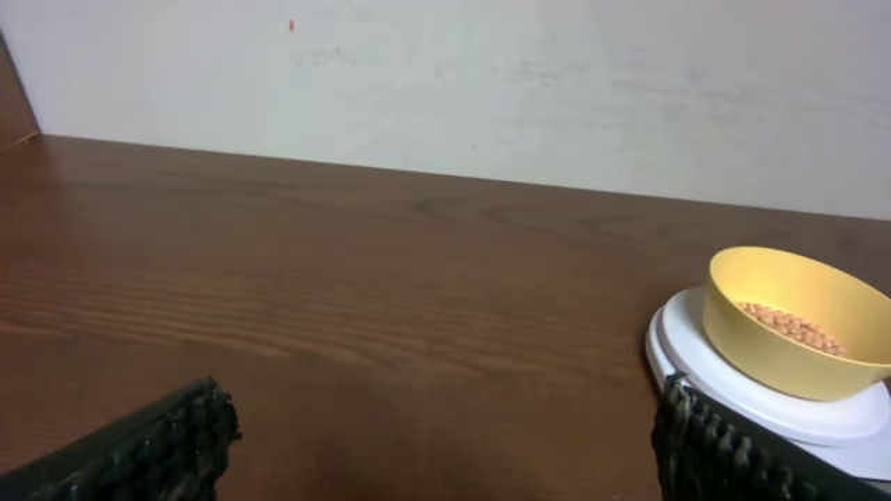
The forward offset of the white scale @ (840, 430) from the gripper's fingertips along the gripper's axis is 11.8 centimetres.
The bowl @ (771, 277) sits 34.6 centimetres from the gripper's fingertips.
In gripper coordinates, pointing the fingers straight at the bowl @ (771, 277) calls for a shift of 24.5 centimetres to the right and 9.5 centimetres down.
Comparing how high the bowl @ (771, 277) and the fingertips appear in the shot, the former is higher.
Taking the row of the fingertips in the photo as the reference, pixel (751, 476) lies below it.
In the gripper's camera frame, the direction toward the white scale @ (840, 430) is down.
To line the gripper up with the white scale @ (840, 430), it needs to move 22.8 centimetres to the right.
